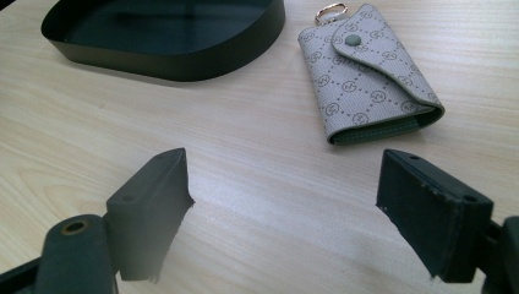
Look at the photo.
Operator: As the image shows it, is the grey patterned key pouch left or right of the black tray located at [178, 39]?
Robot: right
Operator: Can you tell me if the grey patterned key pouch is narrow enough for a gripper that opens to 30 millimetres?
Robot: no
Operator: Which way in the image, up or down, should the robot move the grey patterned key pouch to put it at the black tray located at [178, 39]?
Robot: up
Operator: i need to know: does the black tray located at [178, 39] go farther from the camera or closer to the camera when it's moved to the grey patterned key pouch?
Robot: closer
